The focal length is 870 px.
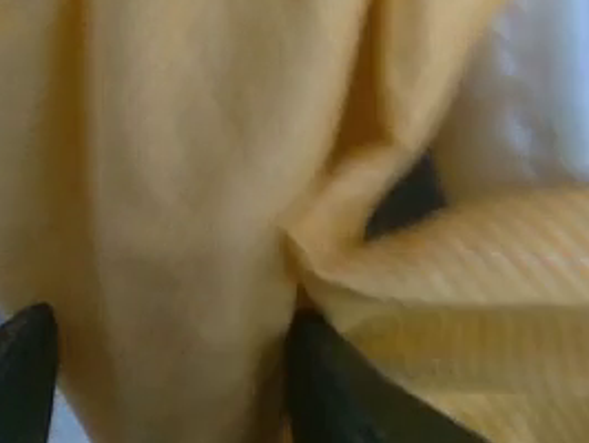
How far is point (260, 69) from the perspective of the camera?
0.444ft

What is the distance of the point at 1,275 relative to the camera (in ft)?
0.509

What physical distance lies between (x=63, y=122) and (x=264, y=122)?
0.037m

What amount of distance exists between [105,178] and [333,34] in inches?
1.66

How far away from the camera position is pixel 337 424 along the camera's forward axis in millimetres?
96

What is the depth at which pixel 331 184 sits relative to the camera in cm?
14.4

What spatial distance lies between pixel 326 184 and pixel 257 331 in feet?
0.086

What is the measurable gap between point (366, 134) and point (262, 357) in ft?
0.137

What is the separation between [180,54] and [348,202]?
36mm

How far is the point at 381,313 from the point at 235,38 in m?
0.051

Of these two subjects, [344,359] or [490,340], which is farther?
[490,340]

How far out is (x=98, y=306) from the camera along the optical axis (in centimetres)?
14.7

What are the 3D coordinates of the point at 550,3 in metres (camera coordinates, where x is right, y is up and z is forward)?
(0.046, 0.040, 0.165)

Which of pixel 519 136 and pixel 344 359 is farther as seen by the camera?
pixel 519 136

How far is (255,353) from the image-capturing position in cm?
14.2

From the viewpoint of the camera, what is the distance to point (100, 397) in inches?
6.00

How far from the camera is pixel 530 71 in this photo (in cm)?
16.5

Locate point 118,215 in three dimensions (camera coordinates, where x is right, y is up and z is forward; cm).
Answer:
(-2.8, 0.1, 13.5)

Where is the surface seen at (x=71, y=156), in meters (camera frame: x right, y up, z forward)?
(-0.039, 0.011, 0.148)

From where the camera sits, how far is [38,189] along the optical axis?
0.150 metres
